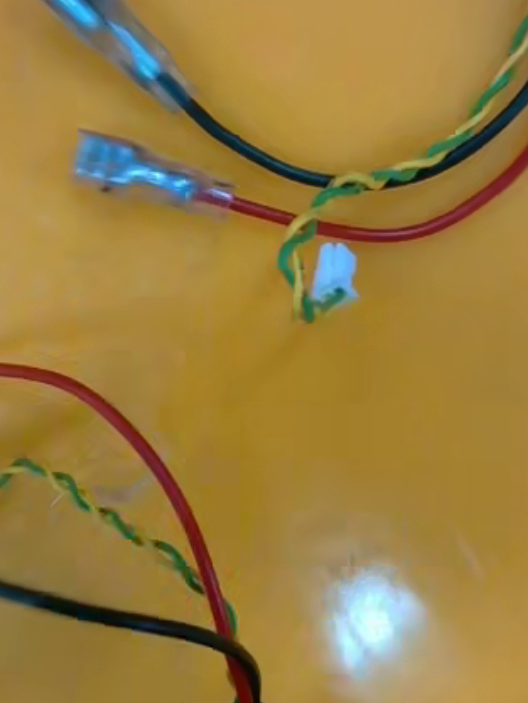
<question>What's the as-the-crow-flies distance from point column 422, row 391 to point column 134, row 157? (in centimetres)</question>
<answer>6 centimetres</answer>
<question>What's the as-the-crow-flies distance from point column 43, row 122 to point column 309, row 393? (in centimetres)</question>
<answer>6 centimetres</answer>
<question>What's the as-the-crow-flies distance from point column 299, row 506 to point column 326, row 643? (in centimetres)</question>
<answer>3 centimetres</answer>
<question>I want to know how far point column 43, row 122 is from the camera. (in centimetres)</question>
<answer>Estimated at 9 centimetres.</answer>
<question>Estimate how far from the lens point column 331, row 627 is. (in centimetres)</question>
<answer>Depth: 13 centimetres.</answer>
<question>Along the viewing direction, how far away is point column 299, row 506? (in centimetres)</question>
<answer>I'd estimate 12 centimetres.</answer>
